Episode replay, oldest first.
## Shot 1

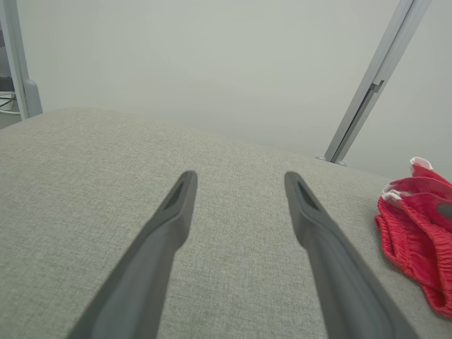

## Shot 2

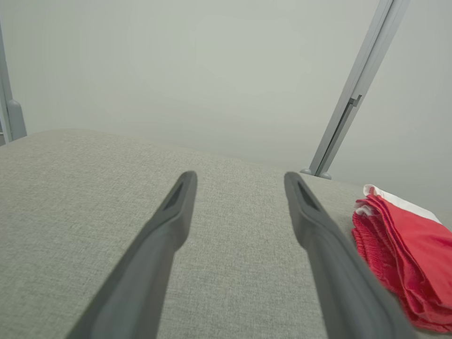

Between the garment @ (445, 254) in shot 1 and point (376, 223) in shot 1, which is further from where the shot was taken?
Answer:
Point (376, 223) in shot 1
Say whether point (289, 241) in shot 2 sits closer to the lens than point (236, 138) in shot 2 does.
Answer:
Yes
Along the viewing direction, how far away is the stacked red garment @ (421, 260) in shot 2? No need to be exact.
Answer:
21 centimetres
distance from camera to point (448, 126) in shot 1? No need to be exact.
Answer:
60 centimetres
